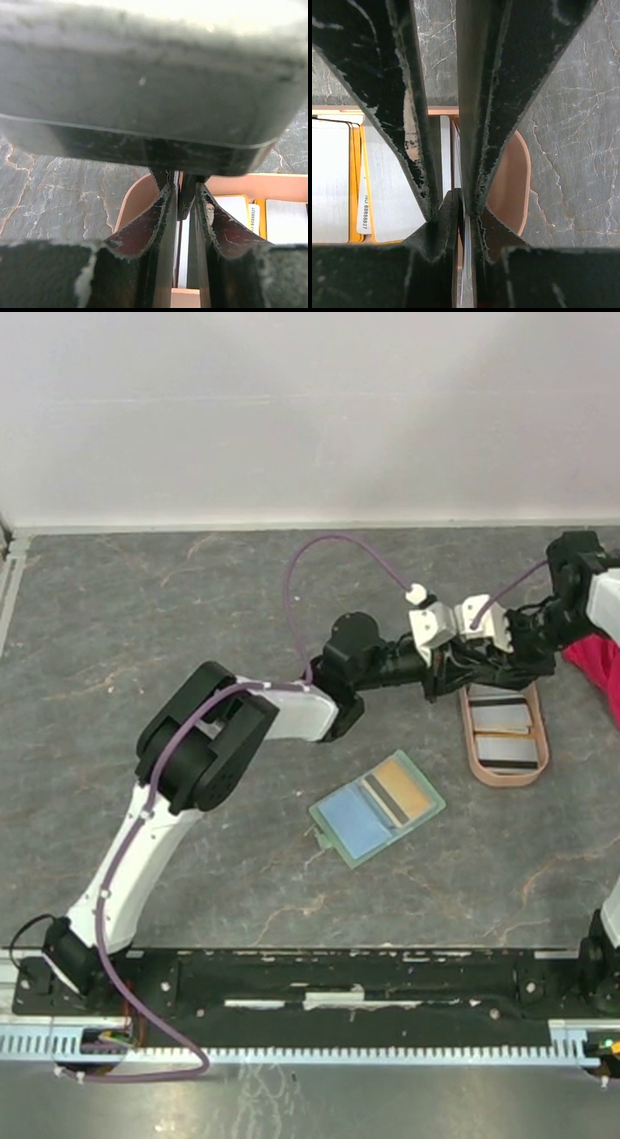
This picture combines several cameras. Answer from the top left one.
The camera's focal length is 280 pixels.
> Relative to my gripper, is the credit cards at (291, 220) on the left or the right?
Right
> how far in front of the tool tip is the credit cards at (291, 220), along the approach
25 millimeters
